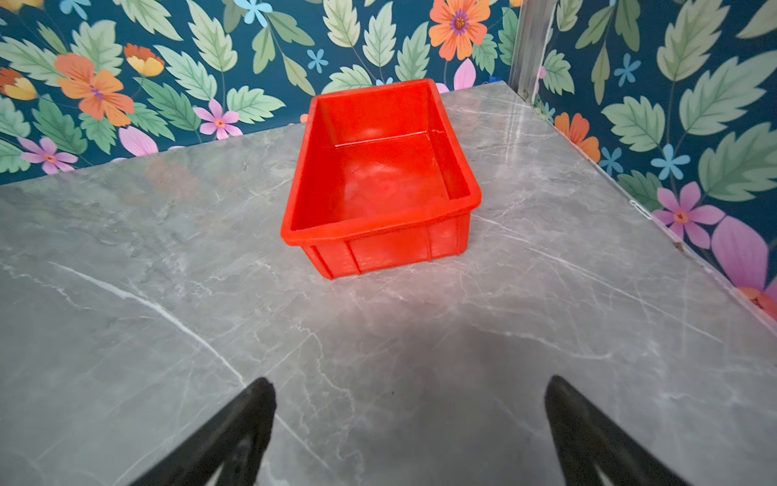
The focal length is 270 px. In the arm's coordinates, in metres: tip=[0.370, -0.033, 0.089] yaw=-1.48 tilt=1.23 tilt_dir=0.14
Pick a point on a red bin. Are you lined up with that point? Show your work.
Red bin: at (384, 198)
Going straight down, the gripper lands at: (418, 434)
Offset right in the image ~ -0.024 m
Offset up in the image ~ 0.181 m
Image right, in the arm's axes = (cos(yaw), sin(yaw)) = (cos(-1.48), sin(-1.48)) = (0.091, -0.996)
Image up, in the arm's axes = (-sin(yaw), cos(yaw)) = (0.996, 0.091)
Move = offset right * image right + offset up * image up = -0.024 * (0.091, -0.996) + 0.181 * (0.996, 0.091) = (0.178, 0.040) m
Target = tip + move = (0.370, -0.033) + (0.178, 0.040) = (0.548, 0.007) m
Length of the move = sqrt(0.178**2 + 0.040**2) = 0.182 m
Lined up (within 0.02 m)? 0.182 >= 0.02, so no
